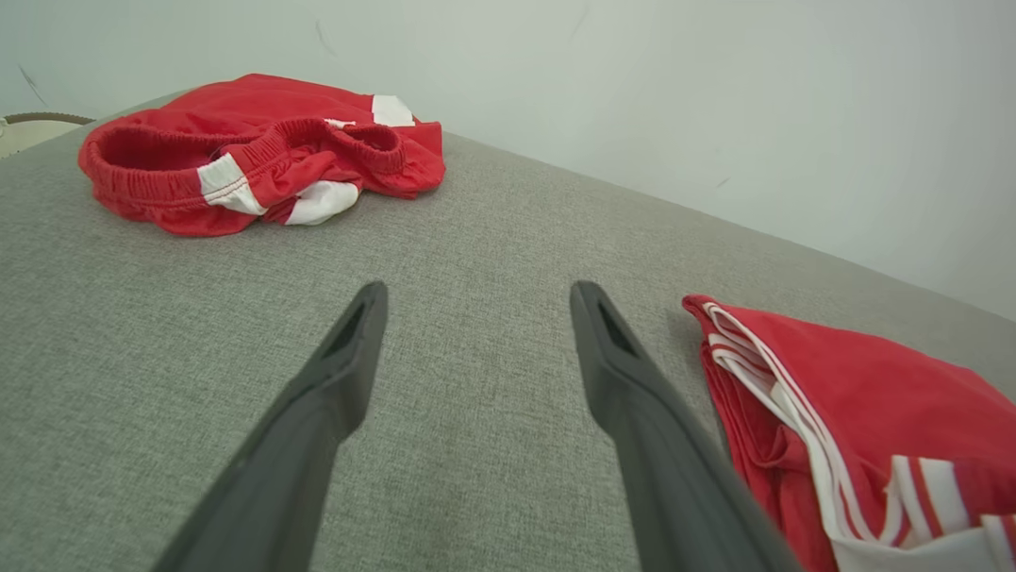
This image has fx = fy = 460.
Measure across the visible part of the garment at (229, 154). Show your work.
Actual span ≈ 22.6 cm
Edge pixels: (84, 171), (440, 131)
Apparent span = sqrt((440 - 84)^2 + (171 - 131)^2) = 358 px
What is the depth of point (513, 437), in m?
0.183
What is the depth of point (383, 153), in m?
0.268
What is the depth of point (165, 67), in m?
0.614
